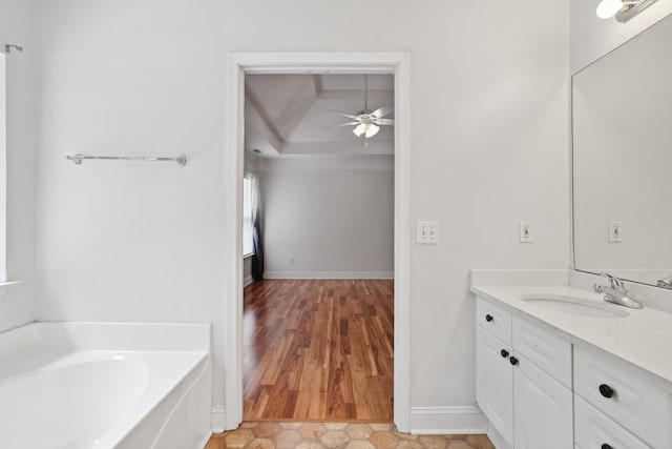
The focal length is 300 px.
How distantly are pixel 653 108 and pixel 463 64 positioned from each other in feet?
2.80

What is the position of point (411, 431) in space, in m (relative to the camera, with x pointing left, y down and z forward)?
(-0.42, 1.14, 1.67)

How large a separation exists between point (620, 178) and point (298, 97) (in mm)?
3784

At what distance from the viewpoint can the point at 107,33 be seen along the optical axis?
66.7 inches

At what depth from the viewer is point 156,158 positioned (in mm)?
1650

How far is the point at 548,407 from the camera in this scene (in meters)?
1.13

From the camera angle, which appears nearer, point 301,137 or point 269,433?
point 269,433

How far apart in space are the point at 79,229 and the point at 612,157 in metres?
2.81

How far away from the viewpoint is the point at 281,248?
631 centimetres

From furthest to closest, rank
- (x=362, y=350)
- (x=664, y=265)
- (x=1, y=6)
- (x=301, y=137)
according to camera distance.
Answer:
(x=301, y=137) → (x=362, y=350) → (x=1, y=6) → (x=664, y=265)

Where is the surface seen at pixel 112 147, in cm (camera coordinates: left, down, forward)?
(126, -43, 170)

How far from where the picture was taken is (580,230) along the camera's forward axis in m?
1.62

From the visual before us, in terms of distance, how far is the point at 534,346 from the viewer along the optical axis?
121 cm

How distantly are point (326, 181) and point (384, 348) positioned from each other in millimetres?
4115

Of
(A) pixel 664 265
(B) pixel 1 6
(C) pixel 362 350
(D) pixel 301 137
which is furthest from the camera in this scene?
(D) pixel 301 137

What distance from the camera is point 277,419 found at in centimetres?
178

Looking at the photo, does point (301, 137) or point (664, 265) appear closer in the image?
point (664, 265)

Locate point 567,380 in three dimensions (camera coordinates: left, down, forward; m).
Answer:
(-0.80, 0.54, 1.04)

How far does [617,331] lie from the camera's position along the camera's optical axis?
3.28ft

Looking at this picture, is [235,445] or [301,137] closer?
[235,445]

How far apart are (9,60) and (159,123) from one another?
0.76m

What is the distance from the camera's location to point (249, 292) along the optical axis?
514cm

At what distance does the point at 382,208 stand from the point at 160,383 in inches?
212
